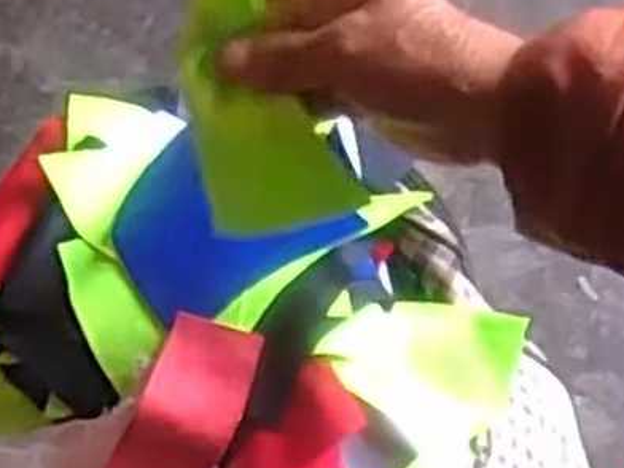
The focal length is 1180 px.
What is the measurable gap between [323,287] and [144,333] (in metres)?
0.095

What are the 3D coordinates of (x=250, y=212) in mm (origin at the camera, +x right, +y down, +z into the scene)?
(-23, -8, 450)

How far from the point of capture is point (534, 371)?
29.24 inches

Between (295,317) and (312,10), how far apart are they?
0.205m

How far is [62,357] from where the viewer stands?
0.612 metres

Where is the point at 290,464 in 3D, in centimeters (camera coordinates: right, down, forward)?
(-1.1, 11.4, 57.9)

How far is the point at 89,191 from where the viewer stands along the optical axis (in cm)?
68.0

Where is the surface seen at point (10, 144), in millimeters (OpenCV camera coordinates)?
(-243, -72, 954)

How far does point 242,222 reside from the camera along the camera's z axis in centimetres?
45.2

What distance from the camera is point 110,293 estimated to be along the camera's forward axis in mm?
620

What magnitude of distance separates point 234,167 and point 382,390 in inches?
7.93

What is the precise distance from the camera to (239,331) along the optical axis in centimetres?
59.7

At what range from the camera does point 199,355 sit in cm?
59.4

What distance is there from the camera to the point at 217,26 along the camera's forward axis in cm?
44.7

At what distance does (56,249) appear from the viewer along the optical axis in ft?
2.163
